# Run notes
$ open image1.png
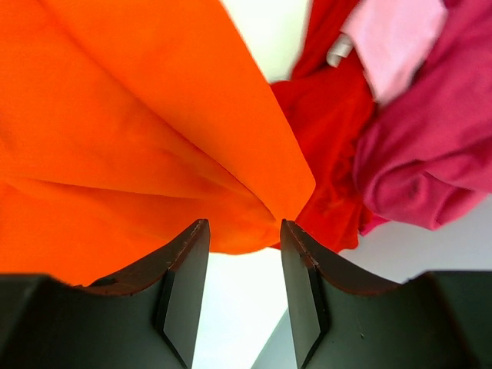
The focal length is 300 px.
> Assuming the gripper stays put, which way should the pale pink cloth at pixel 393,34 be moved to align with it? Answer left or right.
left
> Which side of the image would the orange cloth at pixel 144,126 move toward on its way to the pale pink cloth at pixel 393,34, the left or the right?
right
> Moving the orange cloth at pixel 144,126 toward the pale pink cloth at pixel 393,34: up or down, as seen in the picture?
up
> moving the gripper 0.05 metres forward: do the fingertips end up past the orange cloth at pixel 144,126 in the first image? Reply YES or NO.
NO
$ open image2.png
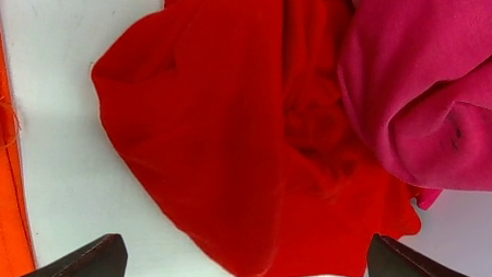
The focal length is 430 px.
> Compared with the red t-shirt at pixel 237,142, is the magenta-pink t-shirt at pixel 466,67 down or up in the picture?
up
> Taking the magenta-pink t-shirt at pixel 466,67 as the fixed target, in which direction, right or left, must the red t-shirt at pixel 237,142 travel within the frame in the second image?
right
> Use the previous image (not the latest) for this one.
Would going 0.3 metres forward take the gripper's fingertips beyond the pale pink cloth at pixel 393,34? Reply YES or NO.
YES
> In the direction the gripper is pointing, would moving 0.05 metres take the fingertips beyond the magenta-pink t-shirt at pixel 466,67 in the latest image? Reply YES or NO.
NO
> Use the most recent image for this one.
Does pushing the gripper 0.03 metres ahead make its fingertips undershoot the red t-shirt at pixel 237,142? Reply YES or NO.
YES
